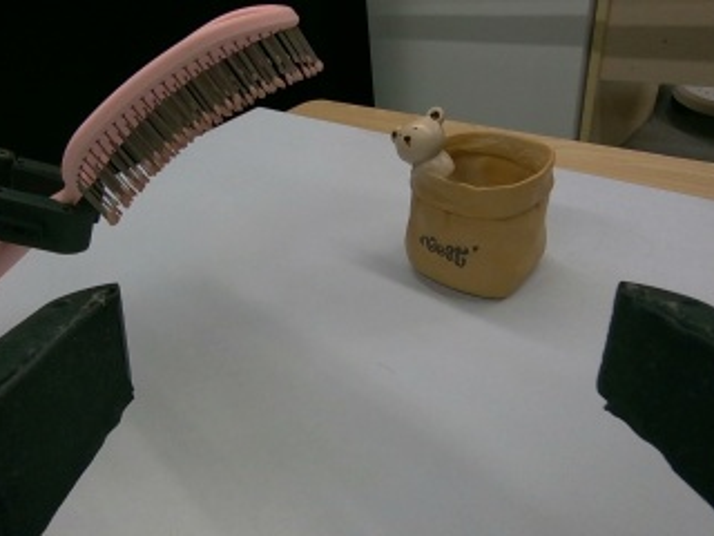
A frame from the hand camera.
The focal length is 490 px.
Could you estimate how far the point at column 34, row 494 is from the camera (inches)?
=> about 2.4 in
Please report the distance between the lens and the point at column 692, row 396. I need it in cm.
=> about 7.9 cm
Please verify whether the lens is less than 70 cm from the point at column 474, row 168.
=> yes
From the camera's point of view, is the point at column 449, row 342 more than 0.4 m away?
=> no
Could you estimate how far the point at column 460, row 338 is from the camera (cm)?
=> about 27.7 cm
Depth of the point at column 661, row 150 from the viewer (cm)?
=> about 164.2 cm
